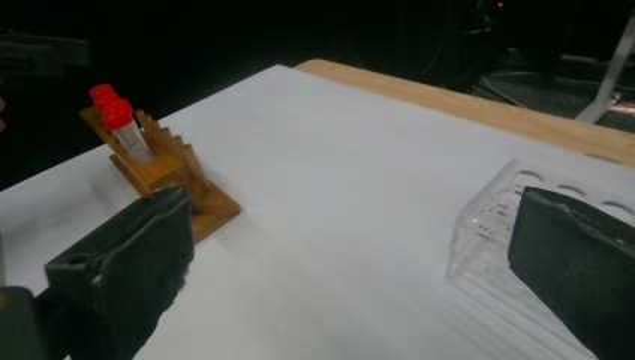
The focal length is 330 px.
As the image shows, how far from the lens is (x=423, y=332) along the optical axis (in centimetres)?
22.3

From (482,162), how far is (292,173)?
20.9 centimetres

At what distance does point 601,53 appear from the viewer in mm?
1686

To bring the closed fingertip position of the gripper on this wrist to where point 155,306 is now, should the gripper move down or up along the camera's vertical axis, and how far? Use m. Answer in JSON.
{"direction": "down", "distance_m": 0.021}

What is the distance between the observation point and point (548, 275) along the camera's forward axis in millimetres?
75

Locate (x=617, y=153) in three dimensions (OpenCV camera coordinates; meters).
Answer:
(0.327, -0.028, 0.352)

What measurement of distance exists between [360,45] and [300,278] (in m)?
1.56

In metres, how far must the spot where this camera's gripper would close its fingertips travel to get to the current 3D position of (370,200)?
0.22

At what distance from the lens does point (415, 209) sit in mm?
310

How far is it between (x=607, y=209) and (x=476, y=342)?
11.4 cm

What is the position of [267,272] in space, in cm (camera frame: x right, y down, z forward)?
(-4.3, 8.1, 28.3)

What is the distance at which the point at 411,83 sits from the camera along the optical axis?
22.06 inches

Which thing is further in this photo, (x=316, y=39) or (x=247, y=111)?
(x=316, y=39)

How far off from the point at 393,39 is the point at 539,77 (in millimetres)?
869

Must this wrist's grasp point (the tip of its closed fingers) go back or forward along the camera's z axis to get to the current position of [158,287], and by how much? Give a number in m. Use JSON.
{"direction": "back", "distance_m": 0.042}

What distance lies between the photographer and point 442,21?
4.547 ft

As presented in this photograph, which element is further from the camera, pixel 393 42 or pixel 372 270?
pixel 393 42

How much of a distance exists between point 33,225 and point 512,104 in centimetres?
179.7

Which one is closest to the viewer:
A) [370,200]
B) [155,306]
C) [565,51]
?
[155,306]

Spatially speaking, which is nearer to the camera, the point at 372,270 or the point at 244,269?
the point at 372,270

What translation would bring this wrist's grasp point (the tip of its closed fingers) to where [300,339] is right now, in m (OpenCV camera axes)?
(-0.021, 0.108, 0.120)

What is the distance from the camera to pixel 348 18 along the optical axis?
1531 millimetres

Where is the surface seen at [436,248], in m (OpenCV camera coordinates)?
(0.101, 0.058, 0.273)

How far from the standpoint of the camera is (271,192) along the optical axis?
36.4cm

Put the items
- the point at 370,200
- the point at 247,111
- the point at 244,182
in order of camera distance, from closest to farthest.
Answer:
the point at 370,200, the point at 244,182, the point at 247,111

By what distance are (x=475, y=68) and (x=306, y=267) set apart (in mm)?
1817

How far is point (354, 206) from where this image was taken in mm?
327
